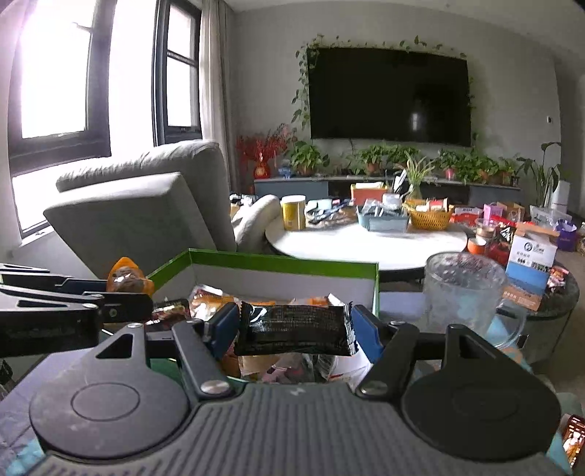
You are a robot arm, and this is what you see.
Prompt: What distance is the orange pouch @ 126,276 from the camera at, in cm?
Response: The distance from the camera to the orange pouch @ 126,276 comes out to 16.7 cm.

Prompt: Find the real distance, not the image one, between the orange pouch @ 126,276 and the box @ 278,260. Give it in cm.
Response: The box @ 278,260 lies at a distance from the orange pouch @ 126,276 of about 21.0 cm.

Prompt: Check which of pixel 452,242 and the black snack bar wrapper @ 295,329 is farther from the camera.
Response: Of pixel 452,242 and the black snack bar wrapper @ 295,329, the more distant from the viewpoint is pixel 452,242.

